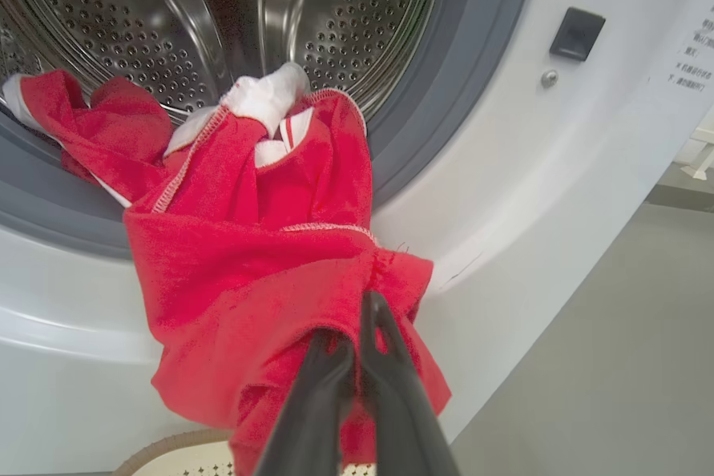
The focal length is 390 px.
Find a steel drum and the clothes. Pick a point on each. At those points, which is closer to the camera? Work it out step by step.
Steel drum: at (203, 9), depth ≈ 41.1 cm
Clothes: at (243, 280), depth ≈ 17.9 cm
Depths: 17.9 < 41.1
Answer: clothes
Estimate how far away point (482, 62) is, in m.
0.19
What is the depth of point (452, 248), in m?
0.26
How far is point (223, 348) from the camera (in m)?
0.15
